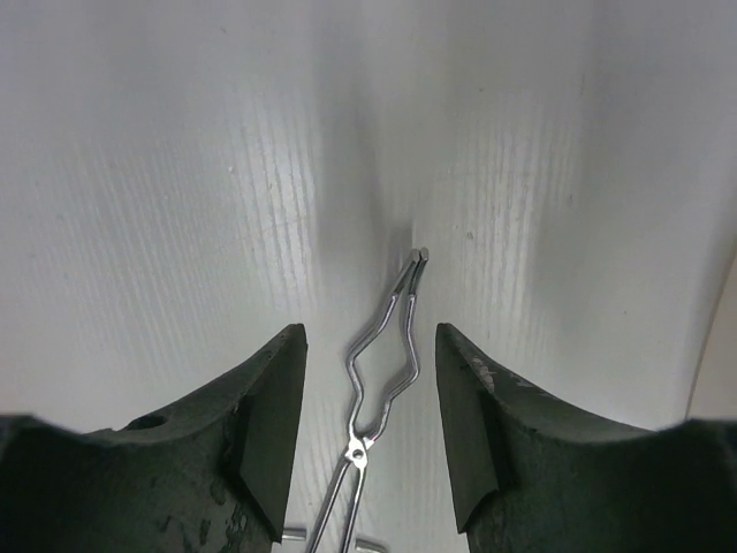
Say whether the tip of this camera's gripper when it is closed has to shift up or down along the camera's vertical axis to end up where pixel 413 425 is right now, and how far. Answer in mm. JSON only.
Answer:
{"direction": "down", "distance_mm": 57}

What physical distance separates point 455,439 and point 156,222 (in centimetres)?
15.0

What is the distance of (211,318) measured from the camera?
0.673ft

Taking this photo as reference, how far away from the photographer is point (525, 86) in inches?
6.63

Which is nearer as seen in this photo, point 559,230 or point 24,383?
point 559,230

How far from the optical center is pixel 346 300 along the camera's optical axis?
7.94 inches

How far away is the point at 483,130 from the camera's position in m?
0.174

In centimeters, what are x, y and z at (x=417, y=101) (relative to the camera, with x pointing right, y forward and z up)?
(1.6, 17.0, 6.6)

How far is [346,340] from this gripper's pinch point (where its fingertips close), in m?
0.062

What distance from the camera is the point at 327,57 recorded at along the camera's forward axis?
0.540 feet

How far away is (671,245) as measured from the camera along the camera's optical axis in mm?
192

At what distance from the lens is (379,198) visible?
184 mm

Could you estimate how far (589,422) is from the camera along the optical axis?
0.234 ft

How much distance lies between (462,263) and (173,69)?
137mm

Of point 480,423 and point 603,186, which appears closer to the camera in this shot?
point 480,423

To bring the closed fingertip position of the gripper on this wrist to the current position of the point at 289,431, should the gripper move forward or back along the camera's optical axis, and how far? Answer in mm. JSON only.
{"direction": "back", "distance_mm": 29}

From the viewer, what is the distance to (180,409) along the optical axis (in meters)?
0.081

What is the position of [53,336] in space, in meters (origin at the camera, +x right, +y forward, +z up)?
(-0.152, 0.209, -0.029)

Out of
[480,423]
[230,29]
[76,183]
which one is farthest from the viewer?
[76,183]

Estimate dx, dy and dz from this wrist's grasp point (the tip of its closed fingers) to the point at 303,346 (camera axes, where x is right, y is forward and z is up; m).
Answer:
(-0.021, -0.005, -0.003)

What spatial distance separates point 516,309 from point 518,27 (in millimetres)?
114

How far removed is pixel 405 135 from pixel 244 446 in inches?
5.25

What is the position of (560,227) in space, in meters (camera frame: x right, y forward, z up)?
(0.078, 0.189, 0.020)

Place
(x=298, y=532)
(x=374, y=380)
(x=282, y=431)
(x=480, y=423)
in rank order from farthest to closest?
(x=298, y=532), (x=374, y=380), (x=282, y=431), (x=480, y=423)

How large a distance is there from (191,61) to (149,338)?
0.123 m

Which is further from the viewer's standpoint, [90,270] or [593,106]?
[90,270]
